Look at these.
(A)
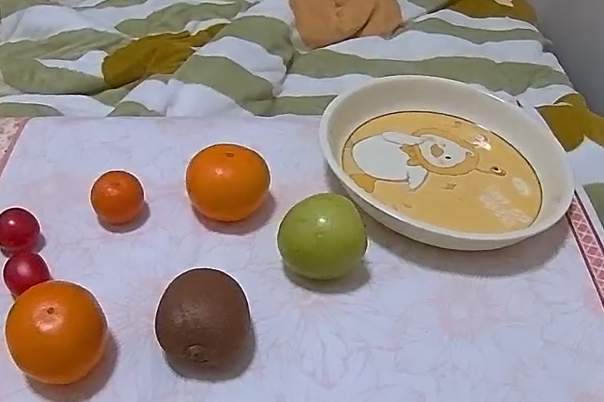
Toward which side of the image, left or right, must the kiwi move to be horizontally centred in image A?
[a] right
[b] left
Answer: a
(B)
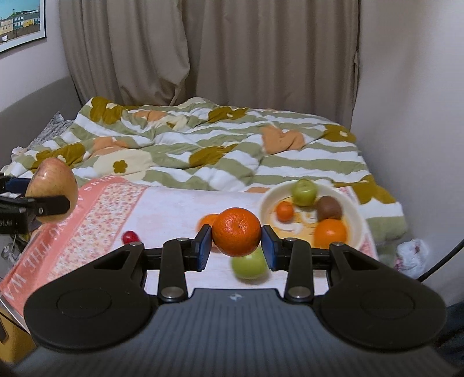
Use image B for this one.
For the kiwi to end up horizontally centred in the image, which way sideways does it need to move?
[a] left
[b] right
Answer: a
